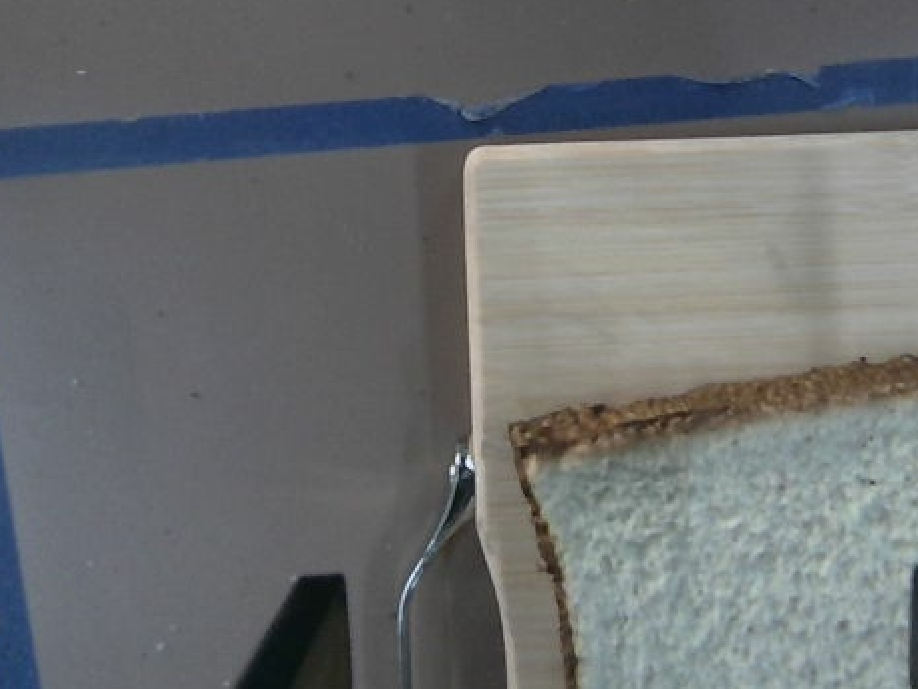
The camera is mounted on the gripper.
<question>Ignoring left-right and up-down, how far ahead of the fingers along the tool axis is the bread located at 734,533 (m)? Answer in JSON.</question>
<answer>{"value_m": 0.021}</answer>
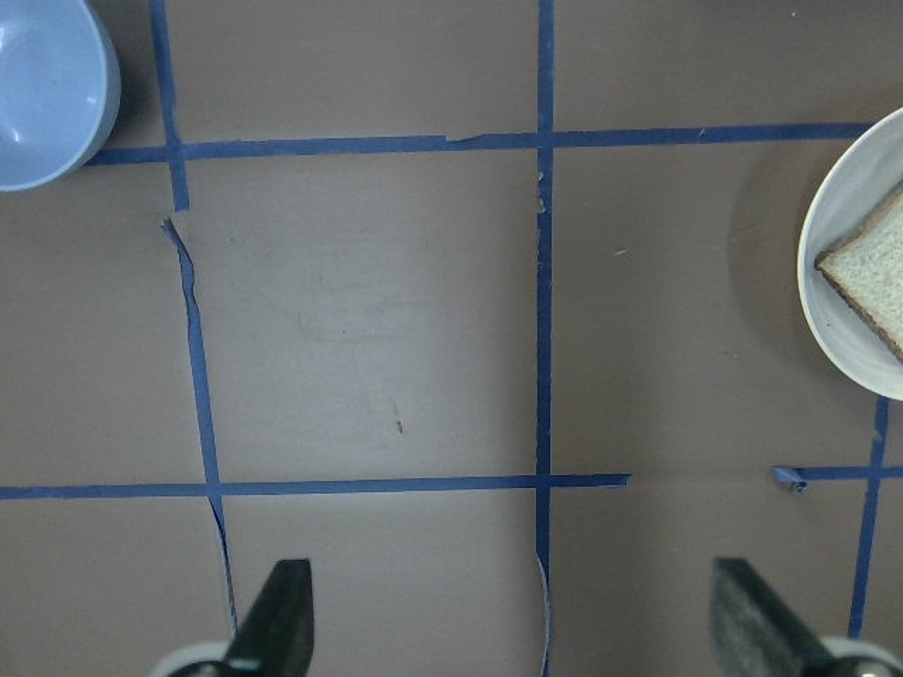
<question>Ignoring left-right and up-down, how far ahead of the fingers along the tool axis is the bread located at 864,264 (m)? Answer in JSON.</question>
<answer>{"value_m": 0.272}</answer>
